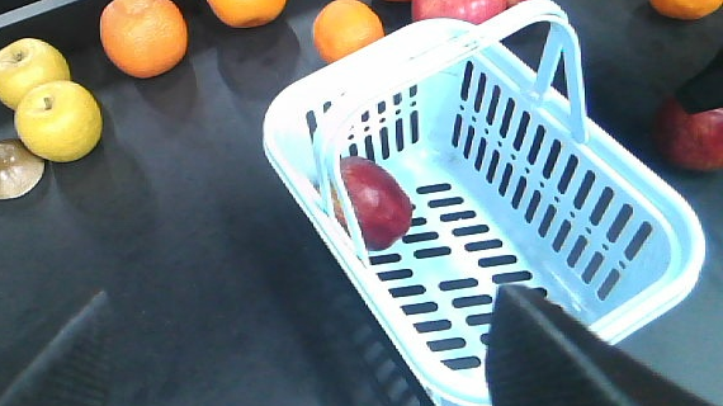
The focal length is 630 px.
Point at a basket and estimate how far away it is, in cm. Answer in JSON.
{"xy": [527, 198], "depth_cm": 52.3}
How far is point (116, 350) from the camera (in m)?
0.54
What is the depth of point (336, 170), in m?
0.37
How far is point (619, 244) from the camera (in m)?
0.43
